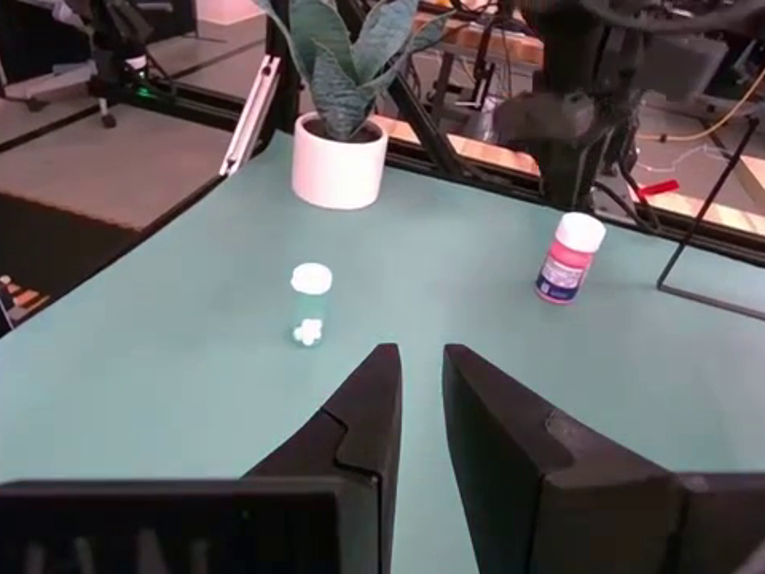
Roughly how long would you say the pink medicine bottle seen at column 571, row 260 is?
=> It comes to about 8.3 centimetres.
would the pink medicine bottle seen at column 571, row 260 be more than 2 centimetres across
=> yes
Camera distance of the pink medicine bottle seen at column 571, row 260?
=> Around 44.8 centimetres.
